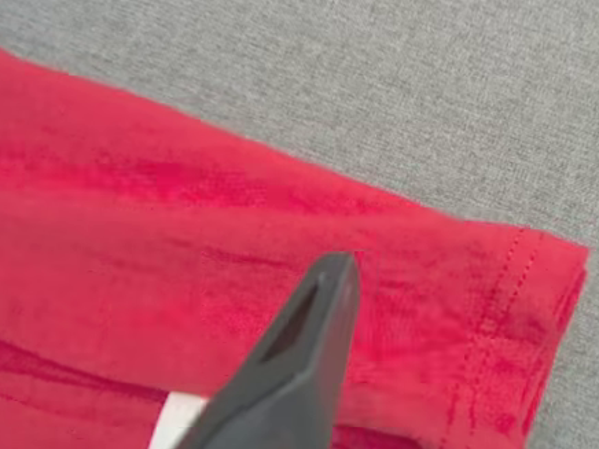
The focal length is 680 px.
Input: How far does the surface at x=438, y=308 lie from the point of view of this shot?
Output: about 16.8 centimetres
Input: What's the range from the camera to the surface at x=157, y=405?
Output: about 17.8 centimetres
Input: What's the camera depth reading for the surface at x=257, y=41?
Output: about 21.7 centimetres
